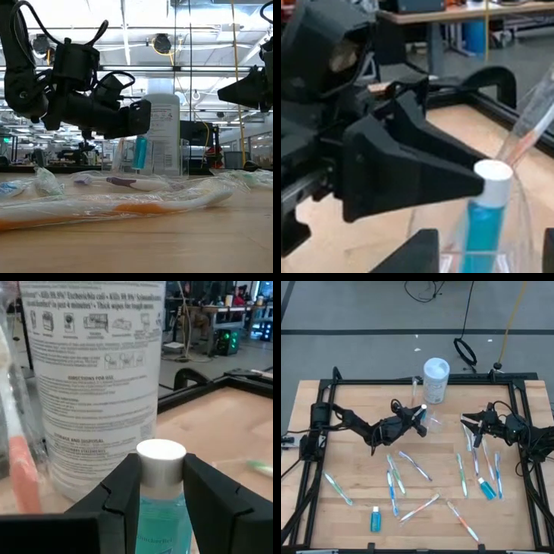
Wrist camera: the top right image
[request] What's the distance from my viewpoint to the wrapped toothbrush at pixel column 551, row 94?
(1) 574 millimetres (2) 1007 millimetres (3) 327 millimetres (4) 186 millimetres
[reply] (3)
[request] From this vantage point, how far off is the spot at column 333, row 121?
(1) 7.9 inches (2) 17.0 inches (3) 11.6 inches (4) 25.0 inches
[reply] (3)
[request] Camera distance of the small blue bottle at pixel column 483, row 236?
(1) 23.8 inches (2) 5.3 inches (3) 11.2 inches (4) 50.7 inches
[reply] (3)
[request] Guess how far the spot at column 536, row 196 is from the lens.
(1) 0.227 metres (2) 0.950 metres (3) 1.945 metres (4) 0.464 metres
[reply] (4)
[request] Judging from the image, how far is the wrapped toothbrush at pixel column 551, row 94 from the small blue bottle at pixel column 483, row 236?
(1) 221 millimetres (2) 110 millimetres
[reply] (2)
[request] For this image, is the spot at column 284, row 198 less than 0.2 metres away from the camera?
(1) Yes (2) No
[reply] (2)
